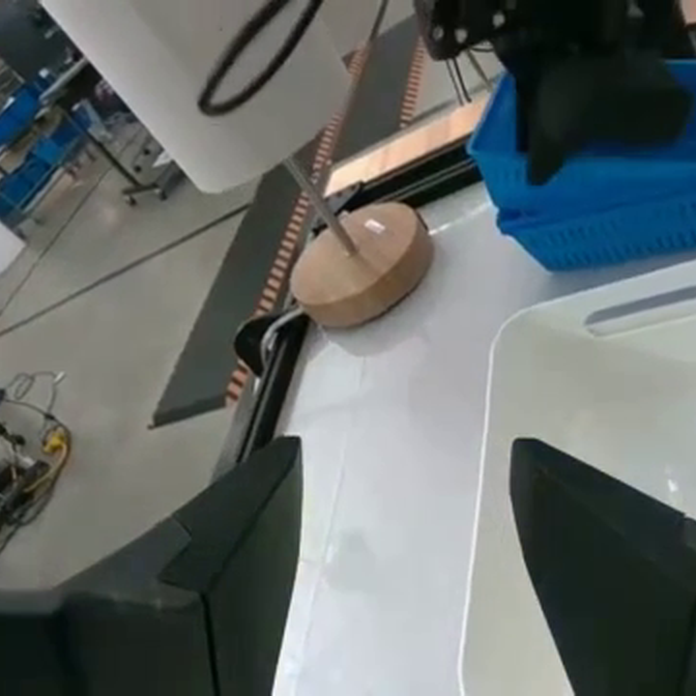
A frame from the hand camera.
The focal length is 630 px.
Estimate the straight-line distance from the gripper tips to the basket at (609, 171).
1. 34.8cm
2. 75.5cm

1. 34.8cm

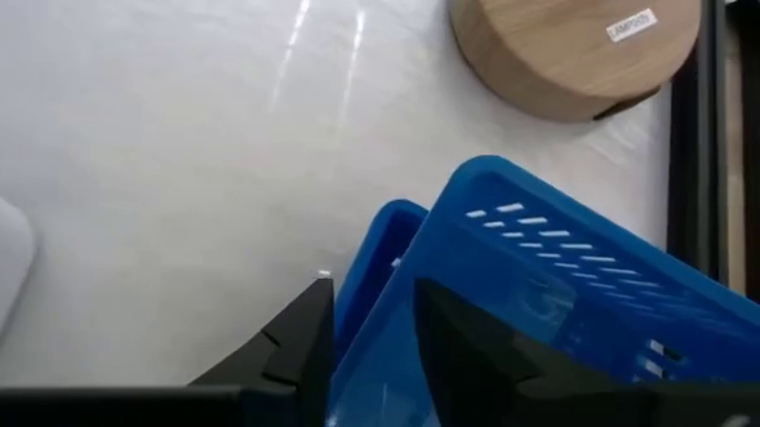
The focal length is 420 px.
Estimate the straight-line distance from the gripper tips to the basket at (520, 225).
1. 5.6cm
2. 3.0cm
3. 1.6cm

1. 5.6cm

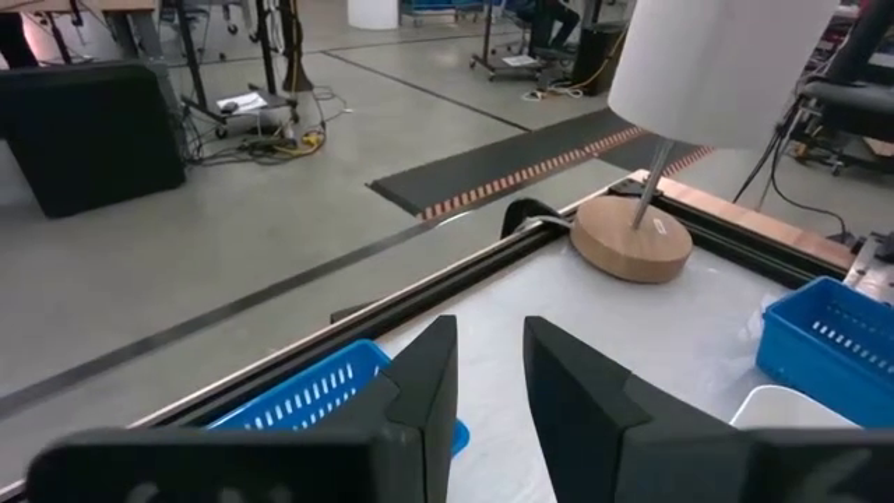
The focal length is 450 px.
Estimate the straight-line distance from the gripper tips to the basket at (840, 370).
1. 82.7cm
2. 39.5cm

2. 39.5cm

